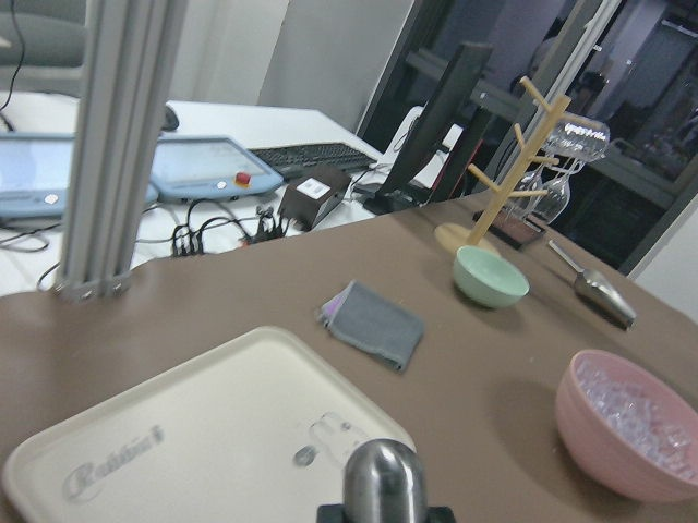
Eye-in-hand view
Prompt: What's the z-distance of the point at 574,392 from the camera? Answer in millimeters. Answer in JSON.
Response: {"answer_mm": 494}

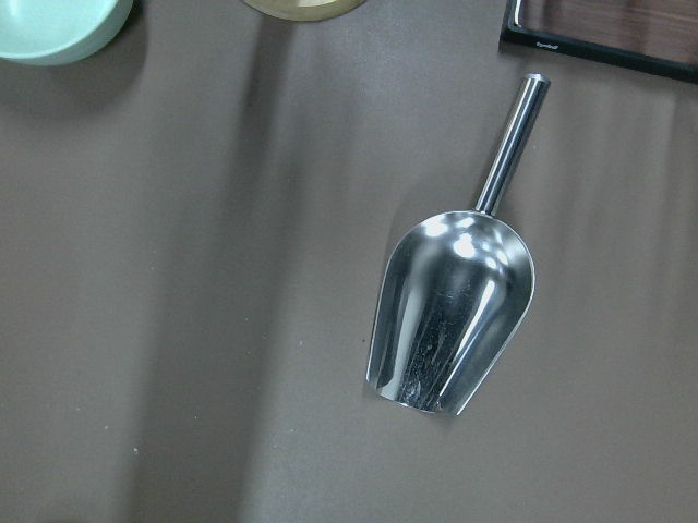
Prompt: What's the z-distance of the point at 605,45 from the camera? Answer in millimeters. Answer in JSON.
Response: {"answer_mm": 370}

